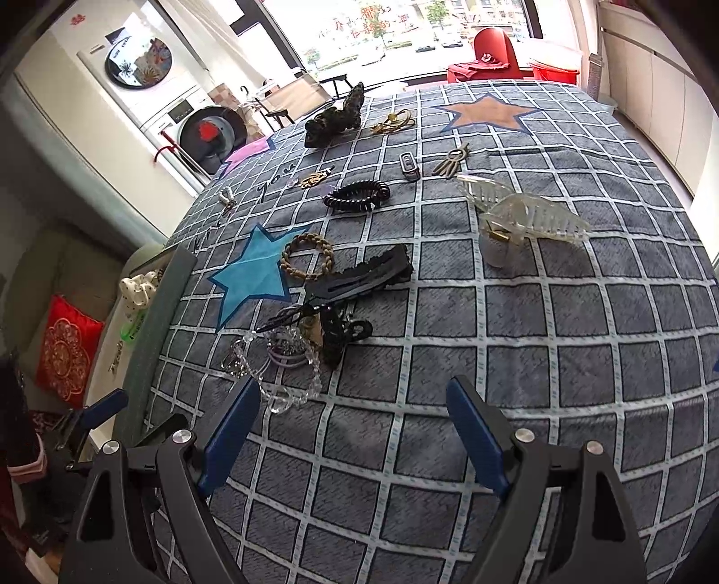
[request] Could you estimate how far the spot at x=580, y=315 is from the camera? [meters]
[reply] That's 0.119 meters.
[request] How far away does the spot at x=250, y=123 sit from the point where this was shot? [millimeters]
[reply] It's roughly 1505 millimeters from the lens.
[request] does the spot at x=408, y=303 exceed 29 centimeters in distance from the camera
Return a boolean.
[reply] False
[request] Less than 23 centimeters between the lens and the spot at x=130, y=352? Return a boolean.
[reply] False
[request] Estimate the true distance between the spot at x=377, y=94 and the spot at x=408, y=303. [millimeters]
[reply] They're about 1768 millimeters apart.
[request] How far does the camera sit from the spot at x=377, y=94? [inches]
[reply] About 52.7 inches from the camera.
